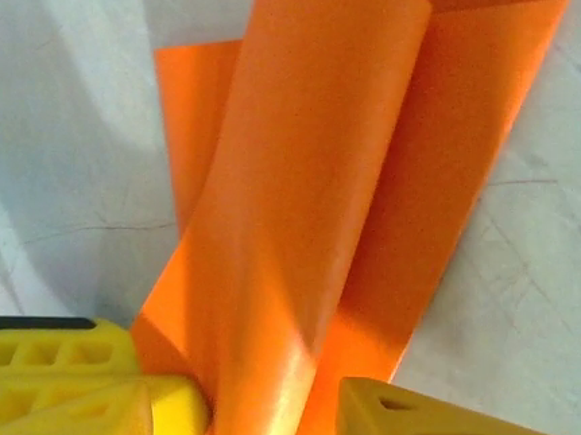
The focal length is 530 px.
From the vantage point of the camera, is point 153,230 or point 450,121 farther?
point 153,230

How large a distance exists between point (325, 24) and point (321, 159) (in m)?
0.019

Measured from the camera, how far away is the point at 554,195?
7.5 cm

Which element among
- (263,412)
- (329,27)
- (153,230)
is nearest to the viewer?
(329,27)

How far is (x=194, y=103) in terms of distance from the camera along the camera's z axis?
10.7 cm

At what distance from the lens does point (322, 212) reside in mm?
82

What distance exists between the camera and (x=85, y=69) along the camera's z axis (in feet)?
0.427

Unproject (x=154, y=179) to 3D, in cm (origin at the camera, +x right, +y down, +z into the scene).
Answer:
(-3.3, -0.9, 12.6)

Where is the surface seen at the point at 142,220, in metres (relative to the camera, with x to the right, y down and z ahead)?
(-0.038, 0.001, 0.133)

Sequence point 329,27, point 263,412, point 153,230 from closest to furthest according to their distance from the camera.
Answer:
point 329,27
point 263,412
point 153,230

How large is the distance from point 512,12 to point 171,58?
6.6 cm

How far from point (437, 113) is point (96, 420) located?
66 millimetres

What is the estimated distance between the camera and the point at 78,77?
5.22 inches

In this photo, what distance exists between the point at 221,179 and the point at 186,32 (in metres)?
0.034

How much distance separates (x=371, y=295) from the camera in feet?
0.304

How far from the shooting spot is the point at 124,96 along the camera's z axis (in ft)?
0.406

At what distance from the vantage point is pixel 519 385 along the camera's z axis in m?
0.085

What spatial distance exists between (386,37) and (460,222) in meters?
0.029

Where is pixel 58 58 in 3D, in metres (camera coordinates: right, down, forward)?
(-0.062, -0.043, 0.136)

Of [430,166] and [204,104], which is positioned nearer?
[430,166]

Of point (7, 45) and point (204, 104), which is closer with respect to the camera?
point (204, 104)

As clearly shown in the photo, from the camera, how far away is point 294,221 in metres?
0.085

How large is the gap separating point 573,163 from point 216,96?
6.2 cm
